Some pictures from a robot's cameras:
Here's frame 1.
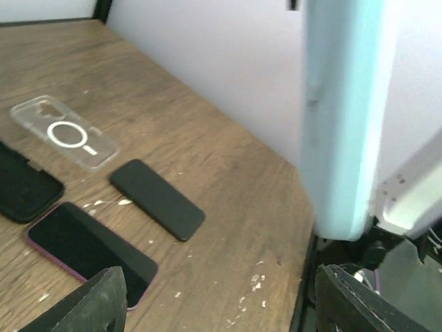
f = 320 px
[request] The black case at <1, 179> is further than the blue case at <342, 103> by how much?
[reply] 11.0 inches more distance.
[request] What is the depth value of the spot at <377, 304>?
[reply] Maybe 2.6 inches.
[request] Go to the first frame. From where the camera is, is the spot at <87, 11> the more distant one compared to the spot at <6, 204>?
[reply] Yep
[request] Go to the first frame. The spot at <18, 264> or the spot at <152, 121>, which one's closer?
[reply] The spot at <18, 264> is closer to the camera.
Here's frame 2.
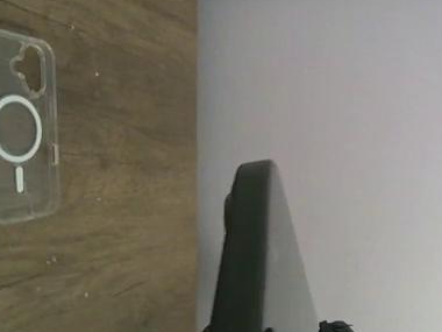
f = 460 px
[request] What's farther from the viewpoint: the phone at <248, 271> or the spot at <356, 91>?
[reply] I'd go with the spot at <356, 91>.
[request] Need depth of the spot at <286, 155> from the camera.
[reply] About 30.0 inches from the camera.
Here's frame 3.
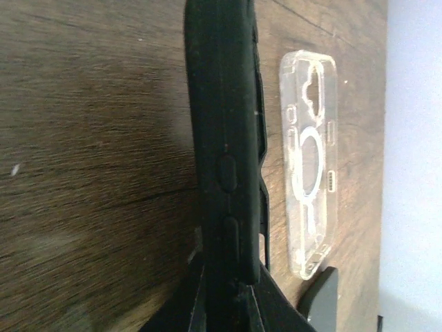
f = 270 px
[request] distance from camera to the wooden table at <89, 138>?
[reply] Looks like 2.9 inches.
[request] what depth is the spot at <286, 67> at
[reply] The depth is 6.4 inches.
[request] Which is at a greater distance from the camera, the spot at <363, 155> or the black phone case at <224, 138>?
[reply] the spot at <363, 155>
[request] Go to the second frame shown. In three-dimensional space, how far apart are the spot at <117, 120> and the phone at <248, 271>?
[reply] That's roughly 18.8 inches.
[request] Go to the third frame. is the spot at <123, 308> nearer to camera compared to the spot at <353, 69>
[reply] Yep
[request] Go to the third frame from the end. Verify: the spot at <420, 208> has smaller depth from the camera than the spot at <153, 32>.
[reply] Yep
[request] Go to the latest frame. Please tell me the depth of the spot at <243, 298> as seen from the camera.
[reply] 2.5 inches.
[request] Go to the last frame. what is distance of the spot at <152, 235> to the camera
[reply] Looks like 3.7 inches.
